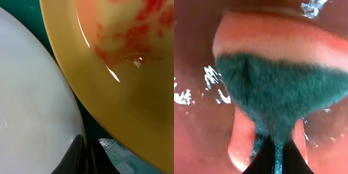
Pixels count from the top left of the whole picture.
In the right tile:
Query: What distance is the pink sponge at (282,87) from the robot's fingertips?
Result: 4.3cm
